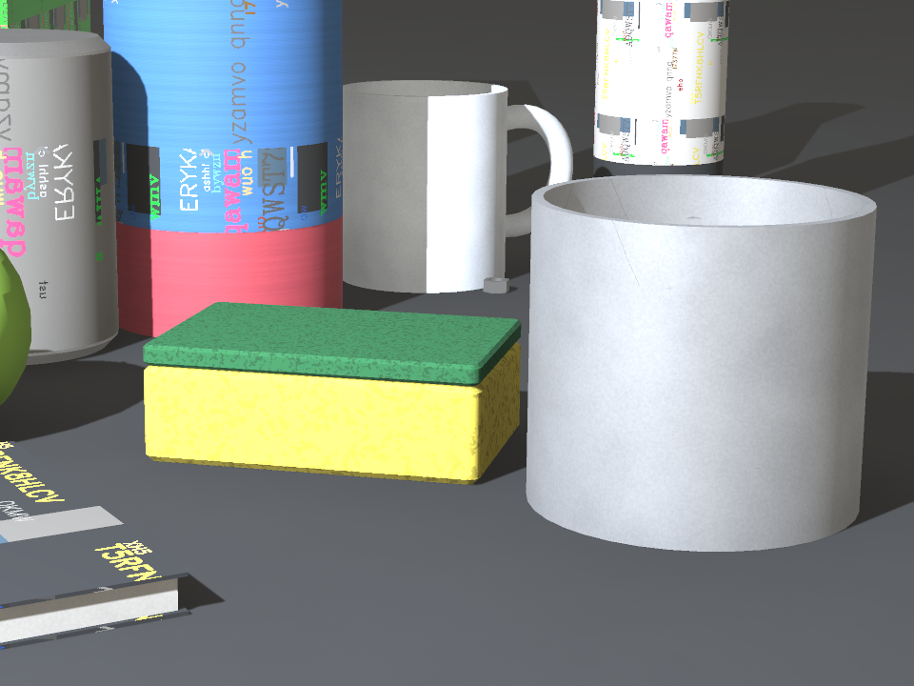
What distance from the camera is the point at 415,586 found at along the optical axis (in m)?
0.48

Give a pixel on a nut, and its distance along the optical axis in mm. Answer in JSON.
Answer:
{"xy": [496, 285], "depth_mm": 816}

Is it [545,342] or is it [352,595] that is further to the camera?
[545,342]

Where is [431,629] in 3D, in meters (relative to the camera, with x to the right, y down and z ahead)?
(-0.006, 0.064, 0.451)

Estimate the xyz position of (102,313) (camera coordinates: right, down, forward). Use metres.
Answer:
(-0.124, -0.010, 0.704)

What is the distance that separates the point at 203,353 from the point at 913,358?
0.909 feet

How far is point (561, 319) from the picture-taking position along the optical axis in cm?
51.3

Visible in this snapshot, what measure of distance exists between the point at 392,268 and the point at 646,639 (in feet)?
1.28

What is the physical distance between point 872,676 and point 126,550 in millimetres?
173

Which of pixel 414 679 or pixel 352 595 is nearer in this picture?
pixel 414 679

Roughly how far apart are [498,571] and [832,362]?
0.10m

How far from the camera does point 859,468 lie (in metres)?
0.53

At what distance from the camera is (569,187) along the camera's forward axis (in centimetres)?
55.5

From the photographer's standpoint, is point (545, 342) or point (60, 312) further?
point (60, 312)

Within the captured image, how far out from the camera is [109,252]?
2.315ft

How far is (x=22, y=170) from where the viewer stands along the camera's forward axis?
26.42 inches

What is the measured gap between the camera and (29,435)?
603 mm

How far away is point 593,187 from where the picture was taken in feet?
1.85
